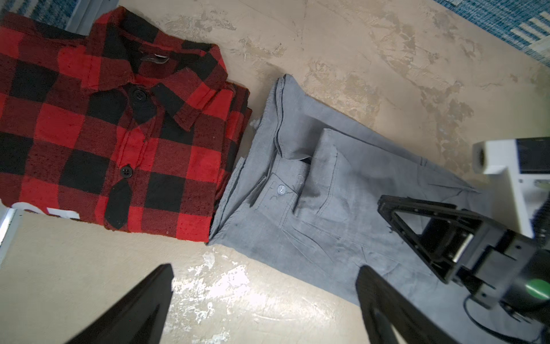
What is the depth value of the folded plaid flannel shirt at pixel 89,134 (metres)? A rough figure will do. around 0.21 m
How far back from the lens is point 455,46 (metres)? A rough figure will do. around 0.39 m
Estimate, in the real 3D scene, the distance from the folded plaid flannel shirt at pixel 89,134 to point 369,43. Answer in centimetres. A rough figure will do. around 44 cm
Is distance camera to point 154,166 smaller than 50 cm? yes
